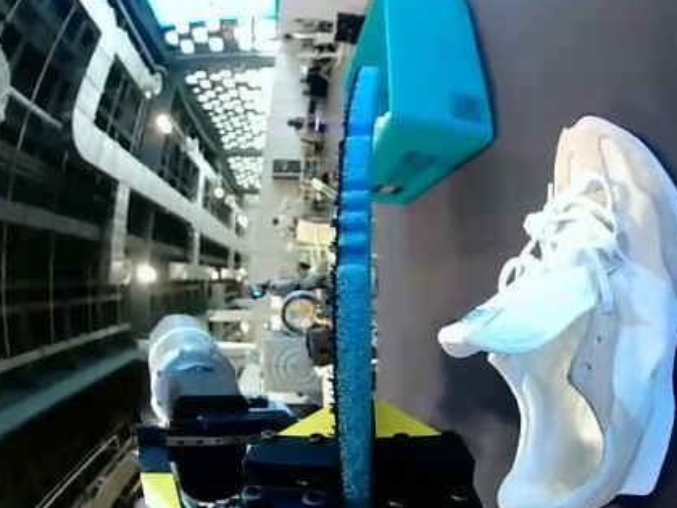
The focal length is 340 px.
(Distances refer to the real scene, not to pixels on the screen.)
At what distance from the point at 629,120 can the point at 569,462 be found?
0.262 meters

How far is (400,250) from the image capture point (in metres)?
0.761

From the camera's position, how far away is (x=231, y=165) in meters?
7.317

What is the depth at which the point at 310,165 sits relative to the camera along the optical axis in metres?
6.810

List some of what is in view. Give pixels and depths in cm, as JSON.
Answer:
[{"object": "shoe", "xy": [597, 347], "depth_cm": 12.6}]

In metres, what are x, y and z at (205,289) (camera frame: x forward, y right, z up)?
(7.200, -2.995, -0.760)

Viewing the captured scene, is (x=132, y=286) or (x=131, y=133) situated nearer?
(x=131, y=133)

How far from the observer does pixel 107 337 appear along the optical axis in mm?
5277

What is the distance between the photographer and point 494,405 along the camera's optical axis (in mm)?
360

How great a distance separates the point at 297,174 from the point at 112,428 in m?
6.279

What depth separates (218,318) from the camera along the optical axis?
6940 millimetres

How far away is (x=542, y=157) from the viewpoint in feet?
0.978

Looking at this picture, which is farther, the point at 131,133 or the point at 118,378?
the point at 131,133

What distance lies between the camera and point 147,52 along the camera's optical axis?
16.948 ft

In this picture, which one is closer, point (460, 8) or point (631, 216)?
point (631, 216)

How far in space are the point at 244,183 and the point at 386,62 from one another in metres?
7.156

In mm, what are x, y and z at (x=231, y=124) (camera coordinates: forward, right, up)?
(6993, -2423, 2906)

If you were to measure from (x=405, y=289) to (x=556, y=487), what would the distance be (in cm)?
58.8
